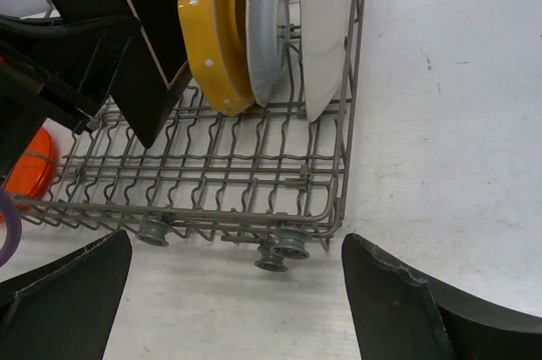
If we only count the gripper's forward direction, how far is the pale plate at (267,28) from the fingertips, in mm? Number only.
258

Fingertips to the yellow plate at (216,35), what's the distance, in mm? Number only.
231

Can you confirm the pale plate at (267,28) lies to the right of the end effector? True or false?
True

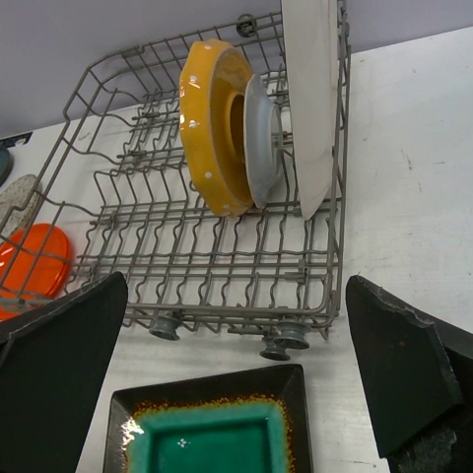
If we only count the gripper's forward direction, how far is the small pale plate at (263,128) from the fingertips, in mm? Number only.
257

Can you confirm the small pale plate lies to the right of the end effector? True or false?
True

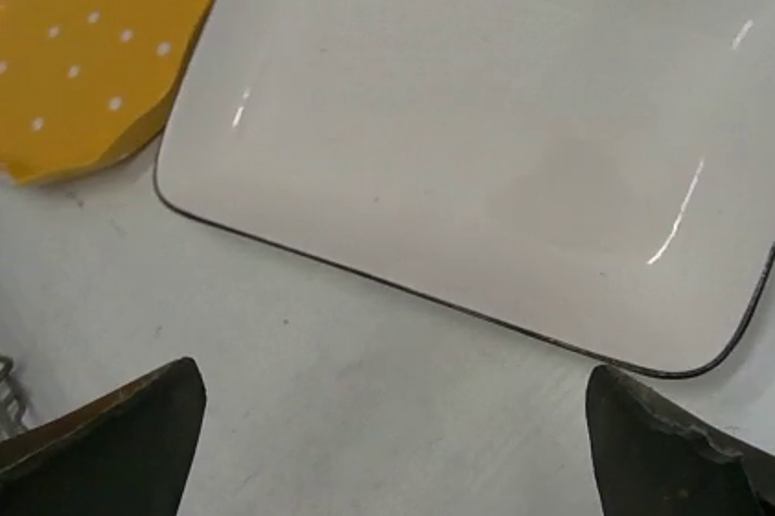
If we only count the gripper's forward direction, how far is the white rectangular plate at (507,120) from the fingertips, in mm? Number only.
157

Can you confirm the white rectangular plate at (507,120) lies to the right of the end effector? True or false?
True

